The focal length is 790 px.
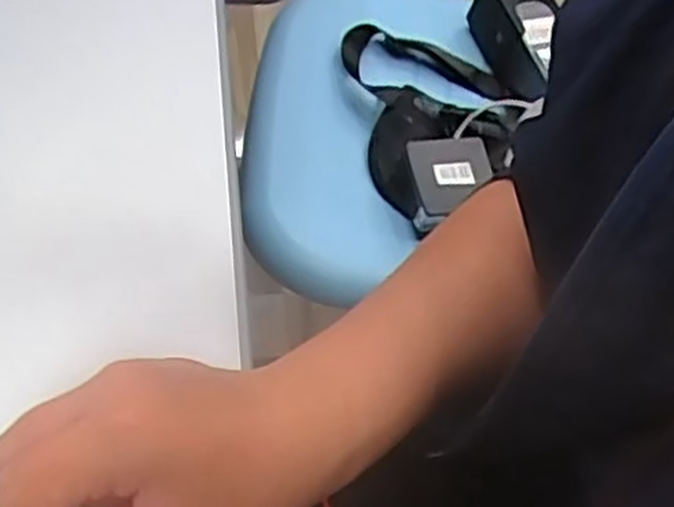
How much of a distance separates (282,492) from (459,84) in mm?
607

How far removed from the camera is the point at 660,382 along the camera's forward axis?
223 mm

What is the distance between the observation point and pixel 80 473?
0.223 meters

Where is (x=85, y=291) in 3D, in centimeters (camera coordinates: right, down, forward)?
(-17.0, 2.5, 51.5)

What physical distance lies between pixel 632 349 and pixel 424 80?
23.07 inches

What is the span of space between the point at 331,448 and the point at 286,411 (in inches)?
0.81

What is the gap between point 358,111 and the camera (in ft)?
2.531

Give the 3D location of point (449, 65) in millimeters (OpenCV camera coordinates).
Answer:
(102, -177, 815)

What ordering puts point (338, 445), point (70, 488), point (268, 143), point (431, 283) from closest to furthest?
point (70, 488) < point (338, 445) < point (431, 283) < point (268, 143)

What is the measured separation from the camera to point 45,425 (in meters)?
0.235

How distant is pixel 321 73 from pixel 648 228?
548 millimetres

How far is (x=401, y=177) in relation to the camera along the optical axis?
701 mm

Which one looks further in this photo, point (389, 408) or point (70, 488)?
point (389, 408)

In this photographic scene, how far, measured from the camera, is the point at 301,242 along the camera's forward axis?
678 millimetres

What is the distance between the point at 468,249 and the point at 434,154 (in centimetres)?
34.1

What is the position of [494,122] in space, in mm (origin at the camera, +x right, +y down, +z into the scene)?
(131, -109, 736)

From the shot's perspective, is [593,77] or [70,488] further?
[593,77]

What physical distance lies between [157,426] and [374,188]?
518 millimetres

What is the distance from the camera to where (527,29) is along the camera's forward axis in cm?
74.9

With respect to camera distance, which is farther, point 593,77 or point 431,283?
point 431,283

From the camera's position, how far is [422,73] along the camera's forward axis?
2.582 ft

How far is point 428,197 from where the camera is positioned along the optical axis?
2.184 feet

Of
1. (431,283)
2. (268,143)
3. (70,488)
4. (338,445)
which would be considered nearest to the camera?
(70,488)
